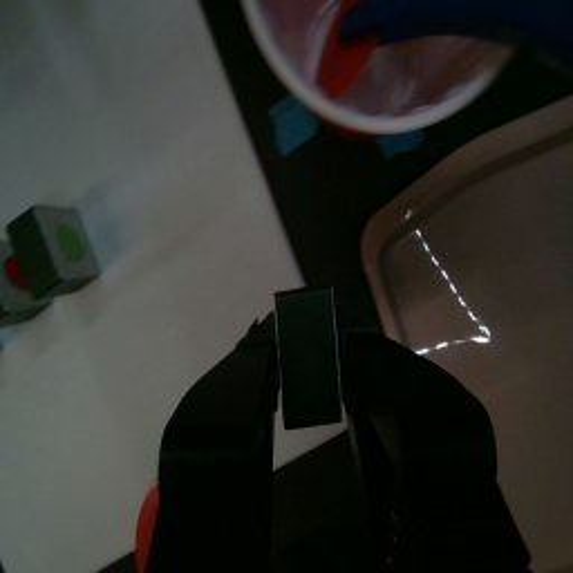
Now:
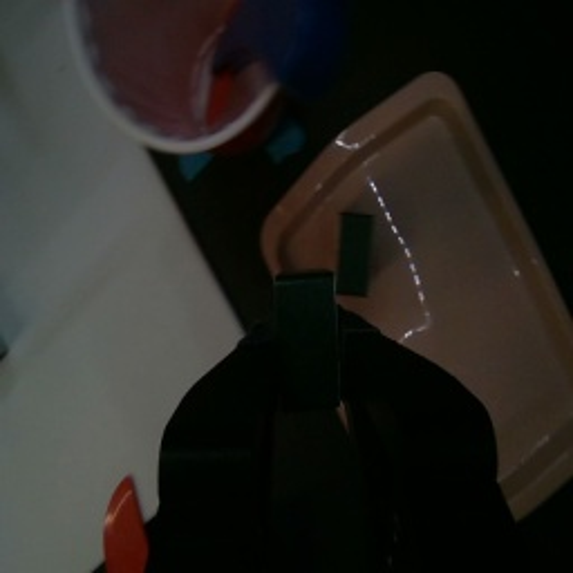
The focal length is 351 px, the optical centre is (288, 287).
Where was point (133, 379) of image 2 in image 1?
[188, 362]
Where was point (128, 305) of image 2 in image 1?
[194, 279]
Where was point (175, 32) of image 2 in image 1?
out of view
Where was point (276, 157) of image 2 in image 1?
[386, 153]
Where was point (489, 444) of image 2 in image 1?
on the gripper
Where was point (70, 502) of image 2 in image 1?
[100, 478]
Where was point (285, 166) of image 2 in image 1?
[395, 165]
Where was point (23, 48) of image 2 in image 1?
out of view
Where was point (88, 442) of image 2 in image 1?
[128, 418]
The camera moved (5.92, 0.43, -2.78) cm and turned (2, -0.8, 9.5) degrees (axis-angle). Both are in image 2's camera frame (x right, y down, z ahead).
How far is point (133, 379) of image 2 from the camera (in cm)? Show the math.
In image 1: (188, 362)
Lens distortion: small, but non-square pixels can throw off triangulation
Estimated depth ≈ 25.5 cm
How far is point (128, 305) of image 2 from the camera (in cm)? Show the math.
In image 1: (194, 279)
Lens distortion: small
Corrected for the turn = (194, 279) rotated by (-2, 0.8, -9.5) degrees = (200, 306)
Disparity in x = 200 − 128 = 72 px
Pixels from centre = 200 − 288 = -88 px
Depth = (focal length × move right − pixels from centre × move ahead) ÷ disparity = (351 × 5.92 − (-88) × (-2.78)) ÷ 72 = (2077.92 − 244.64) ÷ 72 = 1833.28 ÷ 72 = 25.5 cm
